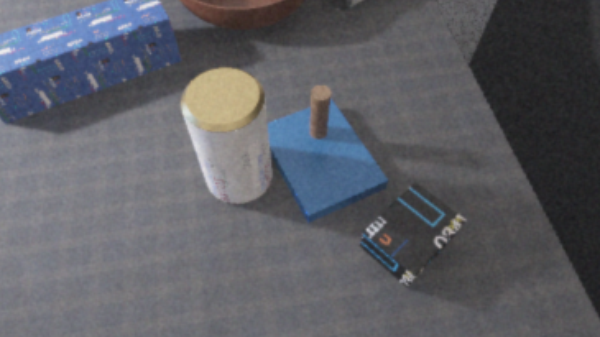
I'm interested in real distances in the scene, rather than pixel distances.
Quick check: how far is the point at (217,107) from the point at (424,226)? 203 millimeters
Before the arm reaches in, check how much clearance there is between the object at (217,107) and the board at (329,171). 6 millimeters
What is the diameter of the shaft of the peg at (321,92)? 18 millimeters
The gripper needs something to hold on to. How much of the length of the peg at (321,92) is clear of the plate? 60 millimeters
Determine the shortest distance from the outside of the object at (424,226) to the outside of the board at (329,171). 22 millimeters
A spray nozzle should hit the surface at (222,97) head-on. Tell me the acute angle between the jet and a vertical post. 0°
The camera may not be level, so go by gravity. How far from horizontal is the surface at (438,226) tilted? 0°
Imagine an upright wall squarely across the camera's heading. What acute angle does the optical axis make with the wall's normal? 57°
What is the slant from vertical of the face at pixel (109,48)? 1°
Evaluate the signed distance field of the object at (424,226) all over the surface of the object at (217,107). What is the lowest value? 105 millimeters
